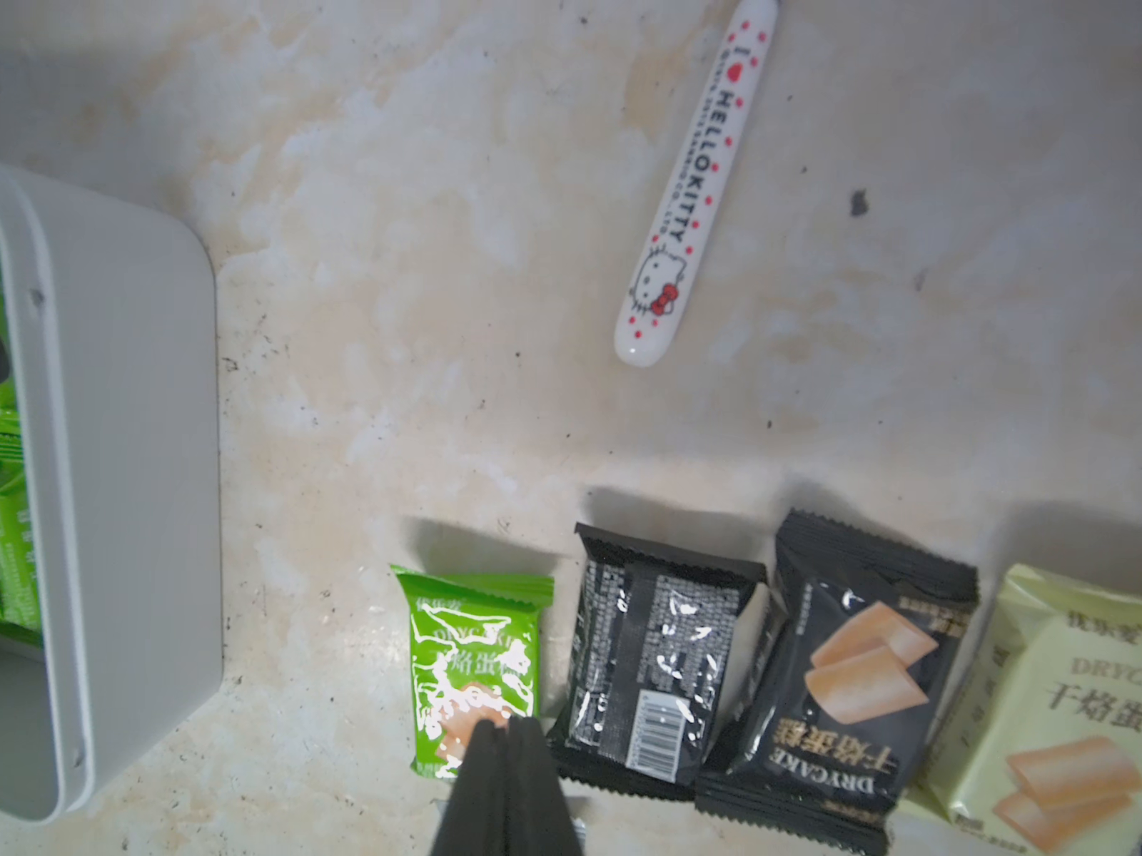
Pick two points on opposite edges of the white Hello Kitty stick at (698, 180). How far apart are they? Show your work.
Physical size ≈ 1.3 cm
Edge pixels: (674, 172), (724, 189)
Apparent size = √((724 − 674)² + (189 − 172)²) = 53 px
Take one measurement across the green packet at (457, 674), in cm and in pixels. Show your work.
Physical size ≈ 4.2 cm
Edge pixels: (411, 671), (539, 680)
Apparent size = √((539 − 411)² + (680 − 671)²) = 128 px
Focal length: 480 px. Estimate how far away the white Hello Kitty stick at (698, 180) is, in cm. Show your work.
Distance from the camera = focal length × physical size / apparent size = 480 × 1.3 / 53 = 11.8 cm
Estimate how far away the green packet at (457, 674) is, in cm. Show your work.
Distance from the camera = focal length × physical size / apparent size = 480 × 4.2 / 128 = 15.8 cm
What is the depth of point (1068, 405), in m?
0.119
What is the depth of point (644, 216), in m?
0.133
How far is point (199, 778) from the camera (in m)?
0.215
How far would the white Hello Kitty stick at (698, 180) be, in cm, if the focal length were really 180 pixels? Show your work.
Distance from the camera = focal length × physical size / apparent size = 180 × 1.3 / 53 = 4.4 cm
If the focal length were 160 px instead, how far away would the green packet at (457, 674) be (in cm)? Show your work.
Distance from the camera = focal length × physical size / apparent size = 160 × 4.2 / 128 = 5.2 cm
